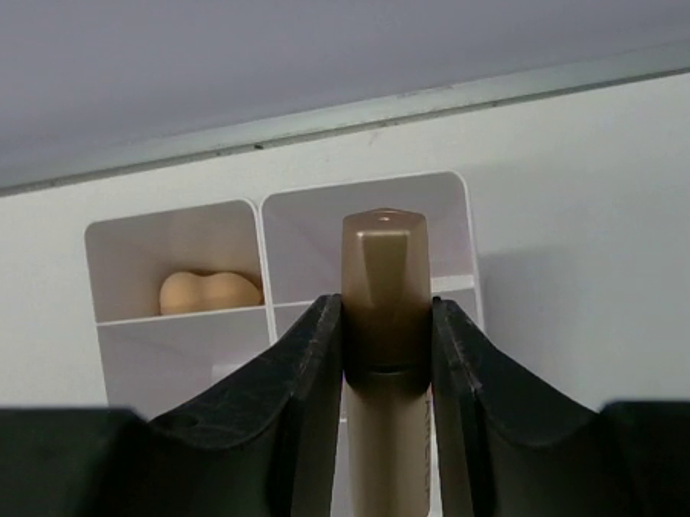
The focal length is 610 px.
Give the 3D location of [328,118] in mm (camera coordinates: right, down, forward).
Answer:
(-13, -110, 471)

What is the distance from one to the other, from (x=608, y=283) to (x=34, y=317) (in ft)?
1.34

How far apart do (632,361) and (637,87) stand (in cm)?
18.4

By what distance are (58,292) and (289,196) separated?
10.90 inches

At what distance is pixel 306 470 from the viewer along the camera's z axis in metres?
0.09

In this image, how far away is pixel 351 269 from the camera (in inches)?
5.20

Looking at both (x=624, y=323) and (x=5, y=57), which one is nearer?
(x=624, y=323)

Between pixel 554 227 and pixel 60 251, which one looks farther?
pixel 60 251

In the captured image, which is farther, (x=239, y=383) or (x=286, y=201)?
(x=286, y=201)

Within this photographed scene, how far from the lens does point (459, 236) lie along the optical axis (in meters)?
0.27

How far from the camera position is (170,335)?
0.33 m

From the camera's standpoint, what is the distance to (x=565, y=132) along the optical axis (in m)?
0.39

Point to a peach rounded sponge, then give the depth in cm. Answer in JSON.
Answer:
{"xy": [210, 292], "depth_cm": 34.7}

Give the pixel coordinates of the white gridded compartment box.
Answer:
[257, 247]

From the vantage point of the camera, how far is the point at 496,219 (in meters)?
0.38

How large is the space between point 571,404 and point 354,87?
0.40 m

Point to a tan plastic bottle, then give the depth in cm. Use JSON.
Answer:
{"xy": [387, 277], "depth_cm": 12.9}

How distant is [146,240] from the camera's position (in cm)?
32.5

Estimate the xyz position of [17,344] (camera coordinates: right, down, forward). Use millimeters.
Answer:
(-243, 64, 466)

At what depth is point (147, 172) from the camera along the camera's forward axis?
48.7cm
